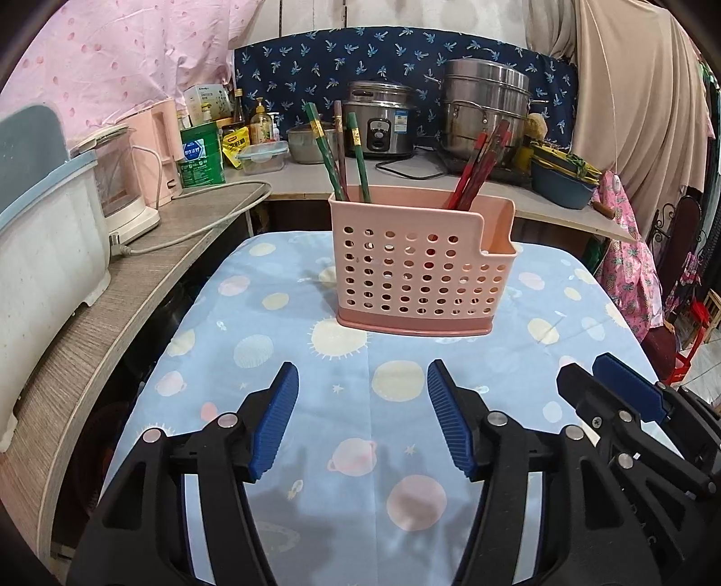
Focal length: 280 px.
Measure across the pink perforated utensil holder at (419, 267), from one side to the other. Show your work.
True span ≈ 15.9 cm
Opposite edges: (419, 335), (424, 188)
Span in the image = √((424 − 419)² + (335 − 188)²) = 147 px
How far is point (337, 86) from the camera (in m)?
0.871
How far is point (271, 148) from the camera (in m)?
0.695
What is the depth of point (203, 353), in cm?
27.5
